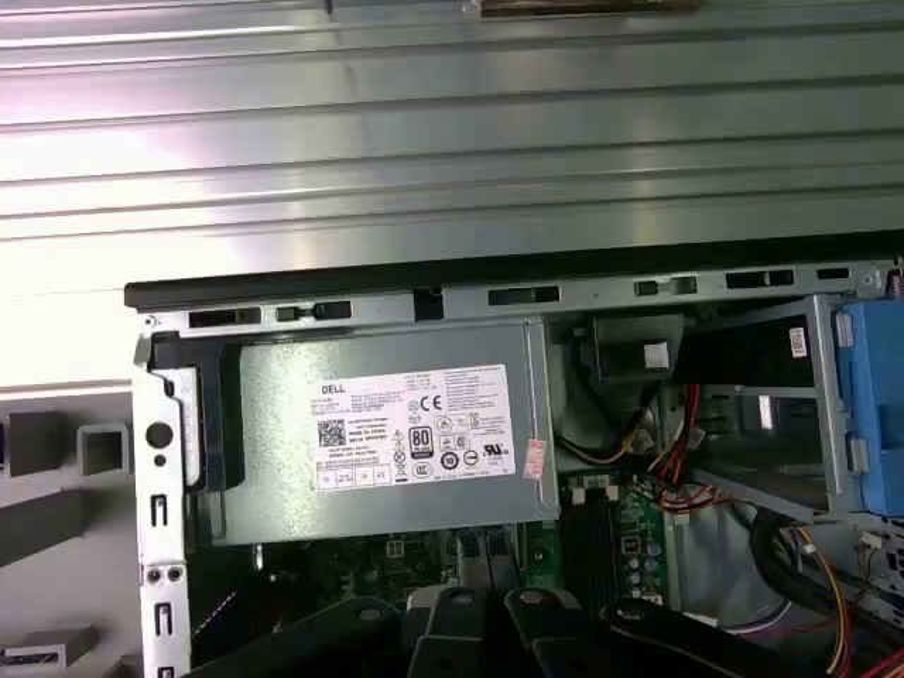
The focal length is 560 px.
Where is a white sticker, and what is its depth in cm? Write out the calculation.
Position in the image: (413, 427)
Edges: (311, 437), (511, 419)
Size in pixels = √((511 - 311)² + (437 - 419)²) = 201 px
Actual size ≈ 7.7 cm
Depth = focal length × actual size / size in pixels = 560 × 7.7 / 201 = 21.5 cm
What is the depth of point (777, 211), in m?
0.388
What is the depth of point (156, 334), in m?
0.206
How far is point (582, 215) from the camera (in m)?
0.385
